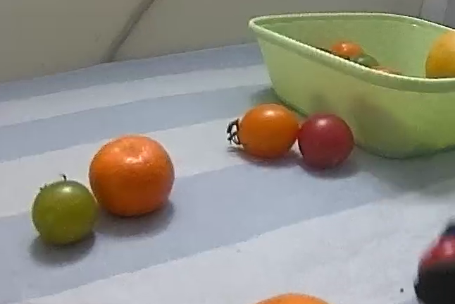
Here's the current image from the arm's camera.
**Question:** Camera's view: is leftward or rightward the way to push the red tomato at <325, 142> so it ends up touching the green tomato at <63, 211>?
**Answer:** leftward

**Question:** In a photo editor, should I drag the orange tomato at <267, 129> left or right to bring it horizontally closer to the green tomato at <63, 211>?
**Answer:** left

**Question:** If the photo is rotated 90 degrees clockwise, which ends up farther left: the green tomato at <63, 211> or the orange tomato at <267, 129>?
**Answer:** the green tomato

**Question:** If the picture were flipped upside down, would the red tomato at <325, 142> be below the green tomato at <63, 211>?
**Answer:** yes

